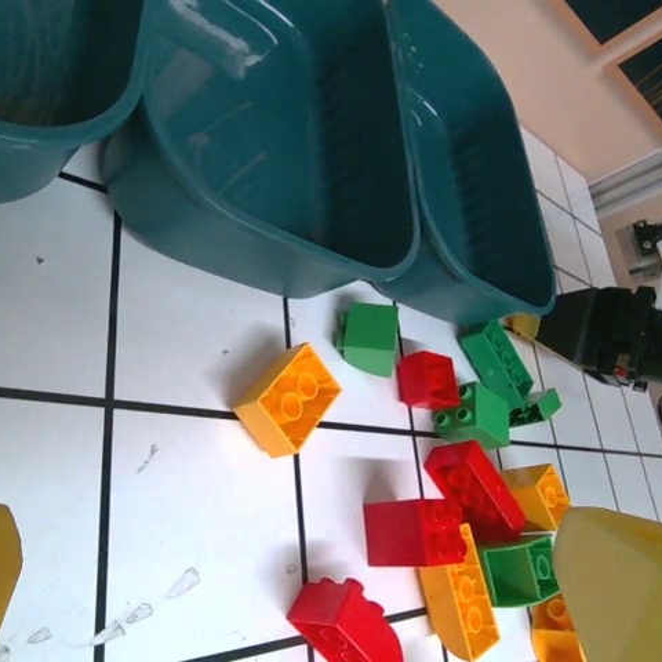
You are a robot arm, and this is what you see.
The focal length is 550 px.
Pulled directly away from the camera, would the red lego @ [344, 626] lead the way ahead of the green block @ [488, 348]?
no
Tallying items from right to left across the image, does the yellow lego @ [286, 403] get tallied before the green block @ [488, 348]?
no
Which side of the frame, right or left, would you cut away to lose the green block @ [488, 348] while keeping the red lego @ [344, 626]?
right
